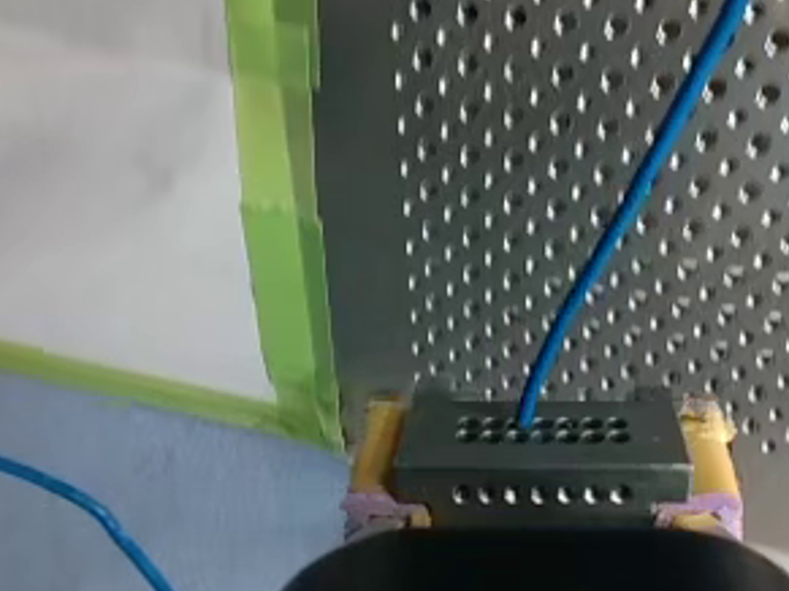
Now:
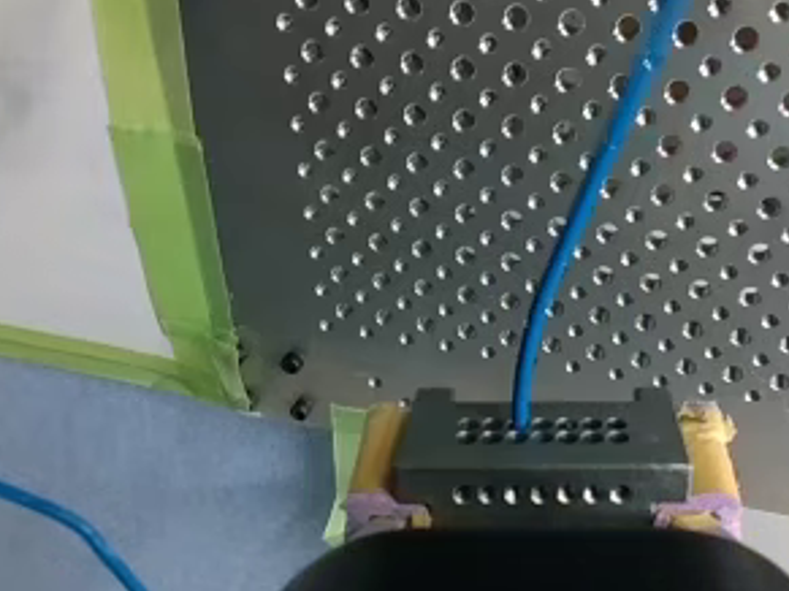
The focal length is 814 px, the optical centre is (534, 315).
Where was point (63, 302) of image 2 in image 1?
[182, 353]
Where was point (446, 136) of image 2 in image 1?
[539, 221]
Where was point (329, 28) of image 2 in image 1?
[443, 129]
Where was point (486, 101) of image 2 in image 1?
[577, 192]
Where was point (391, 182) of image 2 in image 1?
[487, 257]
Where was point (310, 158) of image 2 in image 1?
[417, 236]
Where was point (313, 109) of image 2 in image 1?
[423, 196]
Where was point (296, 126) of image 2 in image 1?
[407, 208]
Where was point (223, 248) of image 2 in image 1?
[332, 310]
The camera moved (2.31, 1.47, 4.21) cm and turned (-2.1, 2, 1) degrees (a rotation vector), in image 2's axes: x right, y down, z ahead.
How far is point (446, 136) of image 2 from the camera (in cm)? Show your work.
Same point in image 1: (539, 221)
Lens distortion: small
Without the rotation = (539, 221) rotated by (2.1, -2, -1) degrees = (509, 191)
Shift in x = 509 − 446 = 63 px
Pixels from centre = 509 − 534 = -25 px
Depth = (focal length × move right − pixels from centre × move ahead) ÷ shift = (814 × 2.31 − (-25) × 4.21) ÷ 63 = (1880.34 − (-105.25)) ÷ 63 = 1985.59 ÷ 63 = 31.5 cm
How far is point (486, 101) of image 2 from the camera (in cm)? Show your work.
Same point in image 1: (577, 192)
Lens distortion: small
Without the rotation = (577, 192) rotated by (2.1, -2, -1) degrees = (546, 161)
Shift in x = 546 − 486 = 60 px
Pixels from centre = 546 − 534 = 12 px
Depth = (focal length × move right − pixels from centre × move ahead) ÷ shift = (814 × 2.31 − 12 × 4.21) ÷ 60 = (1880.34 − 50.52) ÷ 60 = 1829.82 ÷ 60 = 30.5 cm
